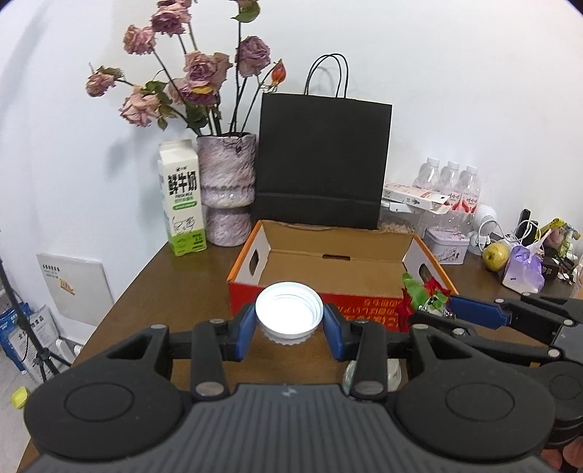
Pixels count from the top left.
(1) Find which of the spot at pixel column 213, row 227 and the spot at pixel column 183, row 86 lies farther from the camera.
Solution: the spot at pixel column 213, row 227
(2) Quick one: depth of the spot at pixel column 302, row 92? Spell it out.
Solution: five hundred forty-six millimetres
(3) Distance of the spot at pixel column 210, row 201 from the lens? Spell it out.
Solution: five hundred thirty-one millimetres
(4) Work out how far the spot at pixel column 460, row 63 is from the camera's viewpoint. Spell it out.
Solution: four hundred seventy-two millimetres
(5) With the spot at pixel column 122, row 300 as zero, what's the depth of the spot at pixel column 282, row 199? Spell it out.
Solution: one hundred forty-five millimetres
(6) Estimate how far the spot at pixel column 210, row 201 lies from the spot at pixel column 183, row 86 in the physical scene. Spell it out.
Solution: two hundred thirty-seven millimetres
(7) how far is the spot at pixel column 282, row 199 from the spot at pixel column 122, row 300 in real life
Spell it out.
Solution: three hundred sixty millimetres
